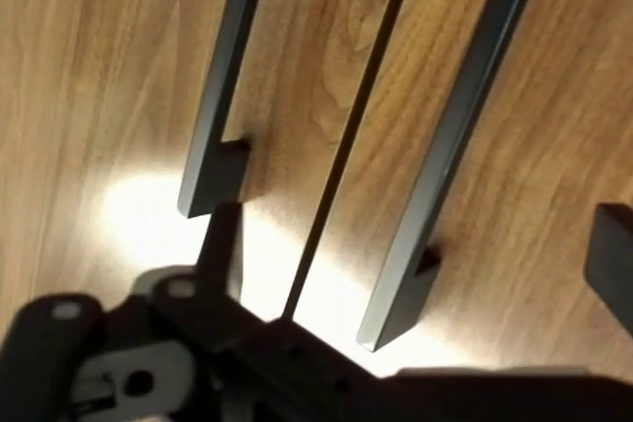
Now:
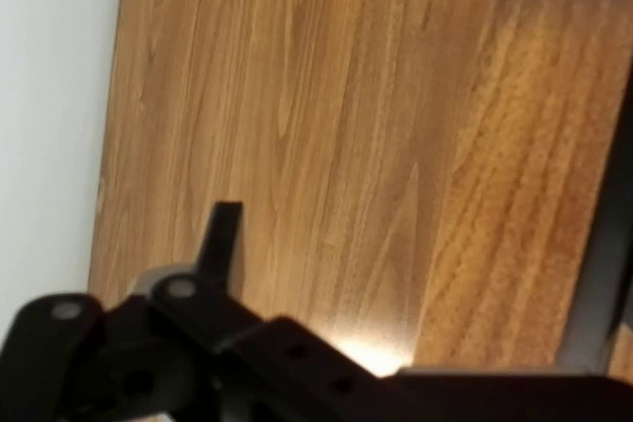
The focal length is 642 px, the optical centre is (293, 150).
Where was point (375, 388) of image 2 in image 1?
on the gripper
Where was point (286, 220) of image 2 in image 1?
[34, 59]
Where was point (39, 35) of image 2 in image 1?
out of view
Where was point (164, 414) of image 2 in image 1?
on the gripper
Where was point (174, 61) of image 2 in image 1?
out of view
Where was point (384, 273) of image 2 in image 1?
[139, 129]
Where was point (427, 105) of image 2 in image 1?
out of view
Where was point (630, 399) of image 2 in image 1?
on the gripper
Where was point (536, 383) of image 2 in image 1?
on the gripper
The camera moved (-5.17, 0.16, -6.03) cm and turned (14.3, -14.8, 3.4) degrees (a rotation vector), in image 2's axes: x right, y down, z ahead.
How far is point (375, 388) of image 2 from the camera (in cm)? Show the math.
Match in image 1: it moves with the camera, so can't triangulate
Depth by eye ~ 8.3 cm
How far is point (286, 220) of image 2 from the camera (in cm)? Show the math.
Match in image 1: (34, 59)
Lens distortion: small
Corrected for the turn = (34, 59) rotated by (-14.3, 14.8, -3.4) degrees = (213, 231)
Disparity in x = 213 - 286 = -73 px
Pixels from centre = 213 - 293 = -80 px
Depth = (focal length * move right - pixels from centre * move ahead) / disparity = (642 * (-5.17) - (-80) * (-6.03)) / (-73) = (-3319.14 - 482.4) / (-73) = -3801.54 / (-73) = 52.1 cm
